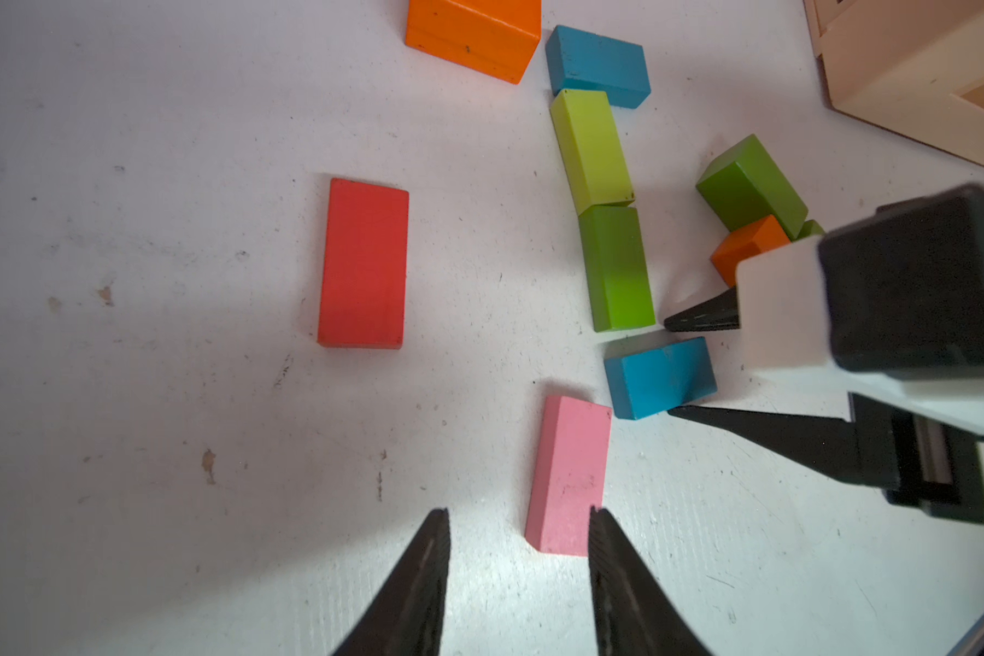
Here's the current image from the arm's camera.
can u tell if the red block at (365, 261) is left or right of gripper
It's left for the red block at (365, 261).
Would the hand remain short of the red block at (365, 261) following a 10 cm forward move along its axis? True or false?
False.
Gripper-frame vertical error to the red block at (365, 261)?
It's 4.4 cm up.
